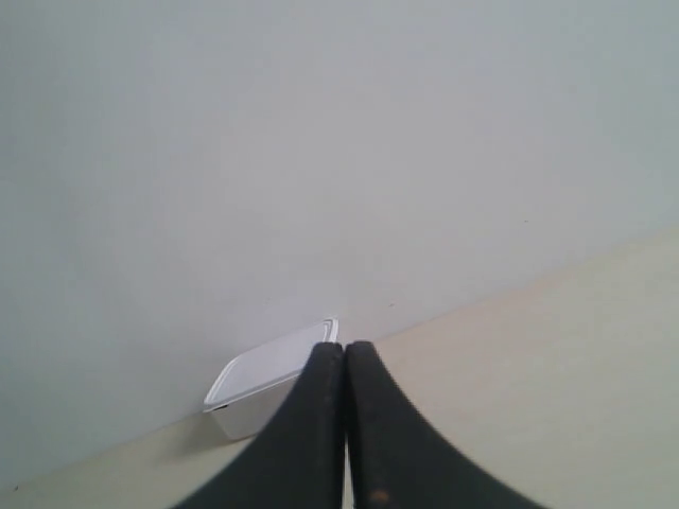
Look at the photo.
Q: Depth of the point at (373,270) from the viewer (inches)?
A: 29.4 inches
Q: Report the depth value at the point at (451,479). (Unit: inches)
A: 2.6 inches
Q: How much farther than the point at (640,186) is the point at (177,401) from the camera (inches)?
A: 7.1 inches
